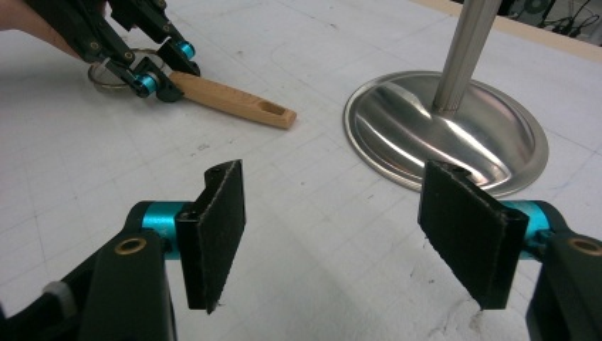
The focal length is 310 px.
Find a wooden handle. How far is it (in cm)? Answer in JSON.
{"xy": [212, 94], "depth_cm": 25.0}
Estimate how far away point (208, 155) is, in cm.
22.7
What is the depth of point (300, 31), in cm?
35.9
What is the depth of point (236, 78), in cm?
29.6
